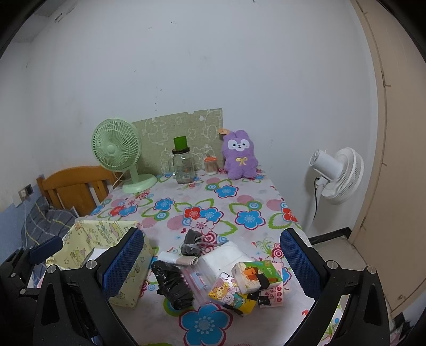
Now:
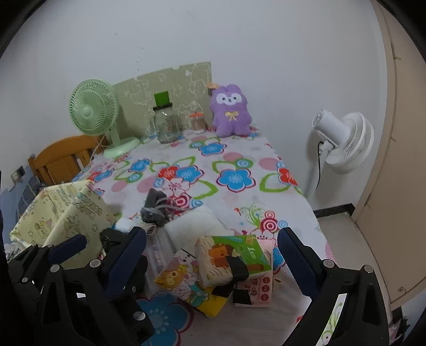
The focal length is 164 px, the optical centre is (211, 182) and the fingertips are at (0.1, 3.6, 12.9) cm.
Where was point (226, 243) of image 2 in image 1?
[253, 266]
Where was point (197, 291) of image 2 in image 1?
[238, 297]
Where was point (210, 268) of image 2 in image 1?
[247, 281]
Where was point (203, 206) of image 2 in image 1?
[229, 242]
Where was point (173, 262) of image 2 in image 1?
[219, 280]
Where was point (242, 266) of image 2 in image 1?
[265, 279]
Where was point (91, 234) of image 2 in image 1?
[140, 265]
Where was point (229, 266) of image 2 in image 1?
[257, 279]
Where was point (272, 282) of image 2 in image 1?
[283, 290]
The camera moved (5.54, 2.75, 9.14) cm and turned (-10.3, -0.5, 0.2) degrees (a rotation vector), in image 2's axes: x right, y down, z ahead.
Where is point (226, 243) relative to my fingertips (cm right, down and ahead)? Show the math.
Same point in image 1: (253, 266)
Lens distortion: too large to triangulate
Depth ≈ 16.5 cm
Right of the camera ≈ 1.6 cm
Down from the camera ≈ 6.5 cm
Offset = (right, down, depth) - fingertips = (1.6, 6.5, 16.5) - (0.1, 3.6, 12.9) = (1.5, 2.9, 3.6) cm
Between the fingers? no
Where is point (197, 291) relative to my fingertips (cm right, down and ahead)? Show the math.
Same point in image 1: (238, 297)
Lens distortion: too large to triangulate
Depth ≈ 13.3 cm
Right of the camera ≈ -1.3 cm
Down from the camera ≈ 10.6 cm
Offset = (right, down, depth) - fingertips = (-1.3, 10.6, 13.3) - (0.1, 3.6, 12.9) = (-1.4, 7.0, 0.4) cm
Between the fingers? no
